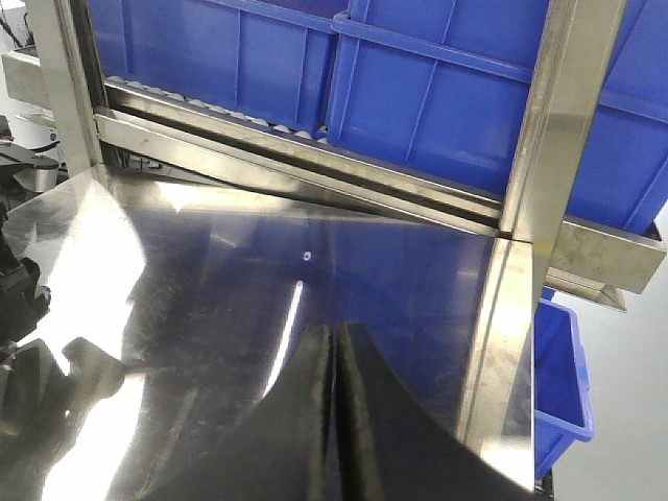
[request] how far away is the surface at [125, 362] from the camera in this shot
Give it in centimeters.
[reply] 42.6cm.
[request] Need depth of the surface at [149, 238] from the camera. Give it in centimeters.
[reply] 58.8cm.
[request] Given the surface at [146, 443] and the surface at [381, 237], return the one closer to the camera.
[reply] The surface at [146, 443].
